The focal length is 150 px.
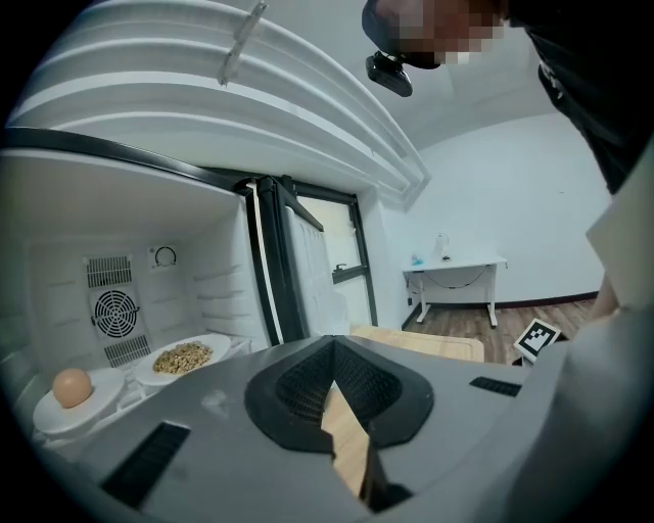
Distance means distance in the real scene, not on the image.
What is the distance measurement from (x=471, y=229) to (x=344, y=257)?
1795 mm

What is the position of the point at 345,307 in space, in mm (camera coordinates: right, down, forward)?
(62, 177, 575)

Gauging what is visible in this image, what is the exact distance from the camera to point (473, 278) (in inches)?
65.06

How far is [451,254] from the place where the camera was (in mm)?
1862

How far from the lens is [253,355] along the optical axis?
77 mm

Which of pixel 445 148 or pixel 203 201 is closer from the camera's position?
pixel 203 201

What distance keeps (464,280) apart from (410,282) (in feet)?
2.585

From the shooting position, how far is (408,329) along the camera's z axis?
1777mm

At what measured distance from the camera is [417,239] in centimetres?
215.5

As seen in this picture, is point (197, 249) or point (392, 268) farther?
point (392, 268)

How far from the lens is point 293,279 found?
0.236 m

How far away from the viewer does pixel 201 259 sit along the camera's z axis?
25.7cm

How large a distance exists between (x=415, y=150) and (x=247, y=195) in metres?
1.743

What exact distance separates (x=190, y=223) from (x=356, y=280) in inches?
61.95

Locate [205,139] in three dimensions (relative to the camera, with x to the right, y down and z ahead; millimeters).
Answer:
(-638, -633, 540)

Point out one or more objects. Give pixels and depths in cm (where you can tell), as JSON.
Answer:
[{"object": "egg plate", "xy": [43, 411]}, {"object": "grain plate", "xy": [184, 358]}, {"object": "white desk", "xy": [467, 262], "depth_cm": 159.7}]

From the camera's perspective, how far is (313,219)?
1.528 feet

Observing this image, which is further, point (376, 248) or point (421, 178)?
point (421, 178)
